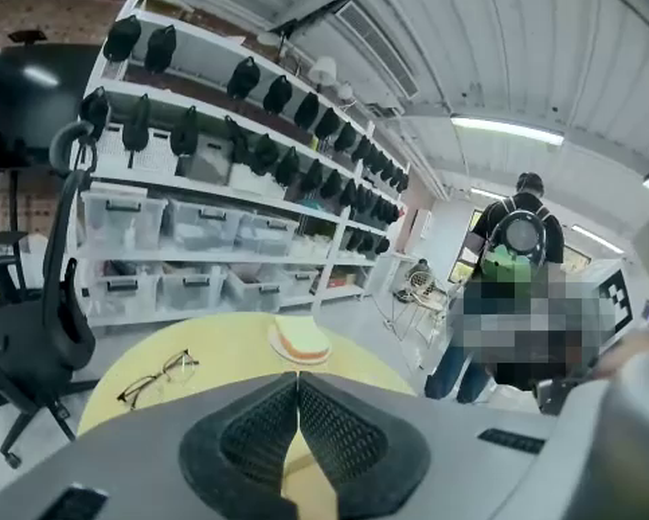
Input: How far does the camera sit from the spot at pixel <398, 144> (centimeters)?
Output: roughly 313.8 cm
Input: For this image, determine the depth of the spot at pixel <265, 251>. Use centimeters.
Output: roughly 148.4 cm
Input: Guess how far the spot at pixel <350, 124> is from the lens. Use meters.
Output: roughly 1.555 m
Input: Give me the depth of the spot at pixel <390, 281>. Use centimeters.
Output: roughly 374.3 cm
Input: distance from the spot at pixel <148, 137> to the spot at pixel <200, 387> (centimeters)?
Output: roughly 112.6 cm
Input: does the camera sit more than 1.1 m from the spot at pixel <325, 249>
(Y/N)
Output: Y
